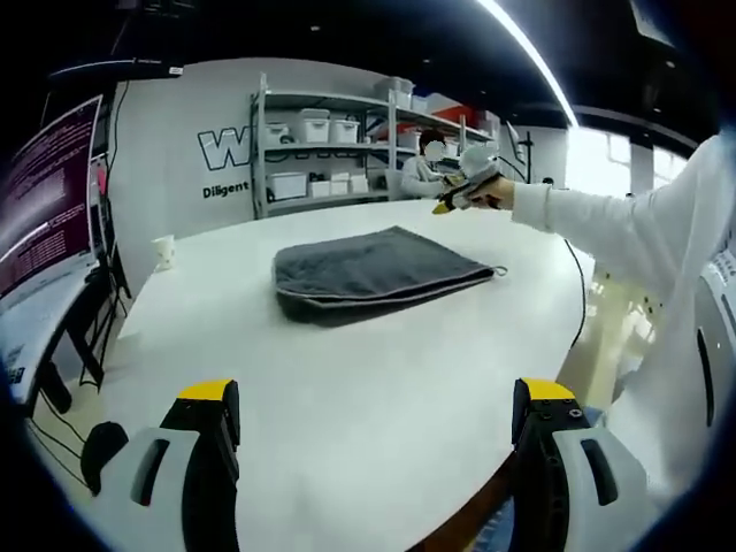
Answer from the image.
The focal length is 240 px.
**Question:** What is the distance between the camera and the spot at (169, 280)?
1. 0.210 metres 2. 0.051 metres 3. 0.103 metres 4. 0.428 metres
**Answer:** 4.

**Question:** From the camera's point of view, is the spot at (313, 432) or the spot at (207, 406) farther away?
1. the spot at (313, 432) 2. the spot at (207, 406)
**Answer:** 1.

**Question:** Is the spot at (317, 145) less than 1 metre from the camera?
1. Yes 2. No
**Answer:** 2.

